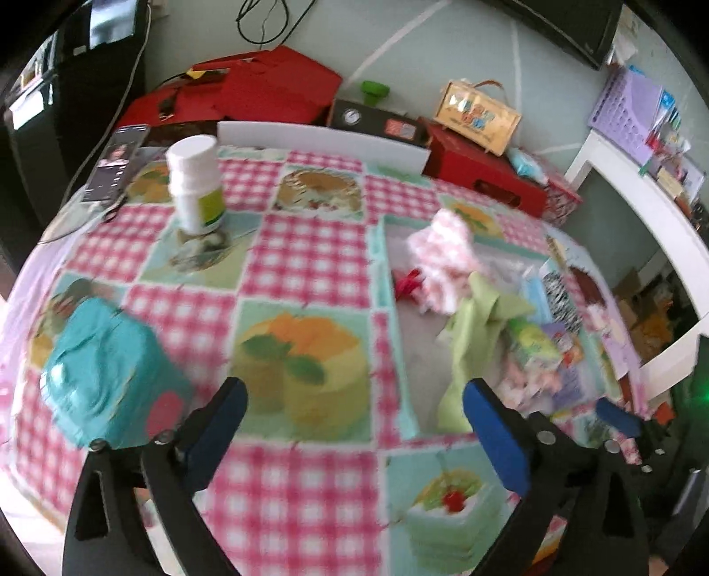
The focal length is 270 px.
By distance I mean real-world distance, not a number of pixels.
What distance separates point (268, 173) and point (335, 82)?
0.355m

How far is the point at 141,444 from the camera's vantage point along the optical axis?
0.345ft

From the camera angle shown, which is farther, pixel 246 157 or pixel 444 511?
pixel 246 157

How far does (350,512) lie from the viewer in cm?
15.0

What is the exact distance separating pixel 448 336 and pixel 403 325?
0.142 feet

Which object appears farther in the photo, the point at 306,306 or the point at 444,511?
the point at 306,306

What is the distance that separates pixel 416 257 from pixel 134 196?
0.388m

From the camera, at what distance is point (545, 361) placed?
206mm

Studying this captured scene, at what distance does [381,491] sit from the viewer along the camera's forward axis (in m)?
0.164

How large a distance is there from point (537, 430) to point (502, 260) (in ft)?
1.101

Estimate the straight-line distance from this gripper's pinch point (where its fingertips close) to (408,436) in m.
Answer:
0.083

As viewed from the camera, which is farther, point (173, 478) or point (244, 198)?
point (244, 198)

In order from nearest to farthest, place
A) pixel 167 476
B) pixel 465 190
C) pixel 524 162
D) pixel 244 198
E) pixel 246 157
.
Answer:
1. pixel 167 476
2. pixel 244 198
3. pixel 246 157
4. pixel 465 190
5. pixel 524 162

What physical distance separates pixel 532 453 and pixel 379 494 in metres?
0.144

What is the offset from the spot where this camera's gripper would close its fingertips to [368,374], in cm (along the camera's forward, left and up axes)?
(8.5, -1.3, -2.1)

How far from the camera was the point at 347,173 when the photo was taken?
0.378 metres

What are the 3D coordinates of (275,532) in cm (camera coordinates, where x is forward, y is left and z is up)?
(13.0, 5.2, -15.3)

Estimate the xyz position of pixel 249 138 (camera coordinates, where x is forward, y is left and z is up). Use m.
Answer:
(0.409, 0.193, 0.308)

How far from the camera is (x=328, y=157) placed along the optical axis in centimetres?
39.6

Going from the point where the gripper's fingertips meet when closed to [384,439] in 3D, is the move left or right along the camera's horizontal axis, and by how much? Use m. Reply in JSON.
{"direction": "right", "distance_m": 0.024}

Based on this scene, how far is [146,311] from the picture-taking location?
0.647 ft

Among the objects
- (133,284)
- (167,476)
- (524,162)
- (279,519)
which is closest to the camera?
(167,476)

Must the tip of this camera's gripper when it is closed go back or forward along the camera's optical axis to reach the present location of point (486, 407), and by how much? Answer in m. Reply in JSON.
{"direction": "back", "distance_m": 0.045}

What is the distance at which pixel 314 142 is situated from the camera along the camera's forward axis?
0.424 metres

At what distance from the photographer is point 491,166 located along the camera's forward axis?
0.495m

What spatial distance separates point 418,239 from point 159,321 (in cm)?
26.4

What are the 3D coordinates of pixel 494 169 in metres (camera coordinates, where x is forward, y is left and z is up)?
(0.498, -0.318, 0.304)
